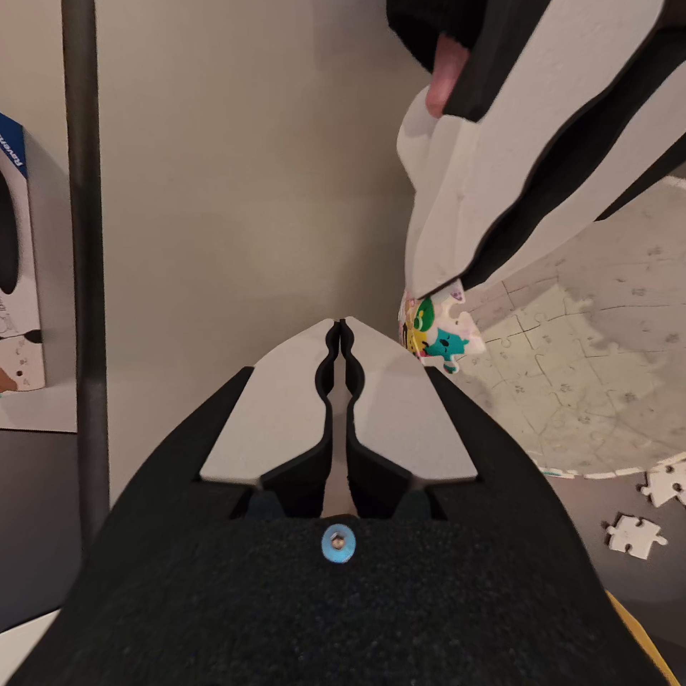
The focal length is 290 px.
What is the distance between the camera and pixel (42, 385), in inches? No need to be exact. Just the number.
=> 9
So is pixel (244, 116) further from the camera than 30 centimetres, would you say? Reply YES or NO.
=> NO.
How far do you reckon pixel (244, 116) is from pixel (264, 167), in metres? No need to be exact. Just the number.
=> 0.04
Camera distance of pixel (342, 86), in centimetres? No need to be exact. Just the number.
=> 19
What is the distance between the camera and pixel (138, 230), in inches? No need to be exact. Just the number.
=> 8
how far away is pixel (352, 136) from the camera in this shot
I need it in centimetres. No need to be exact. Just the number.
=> 20
